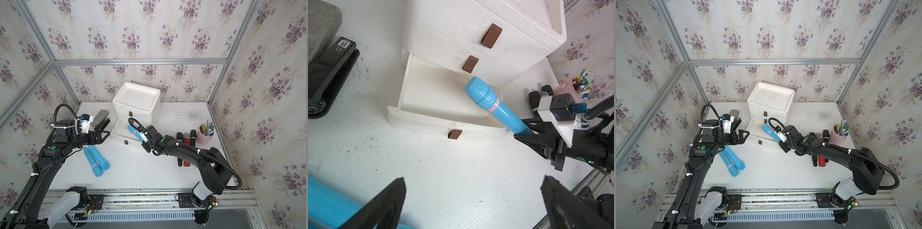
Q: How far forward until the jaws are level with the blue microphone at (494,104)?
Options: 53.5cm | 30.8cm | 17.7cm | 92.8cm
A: 17.7cm
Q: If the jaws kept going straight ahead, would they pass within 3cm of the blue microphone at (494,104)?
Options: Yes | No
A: No
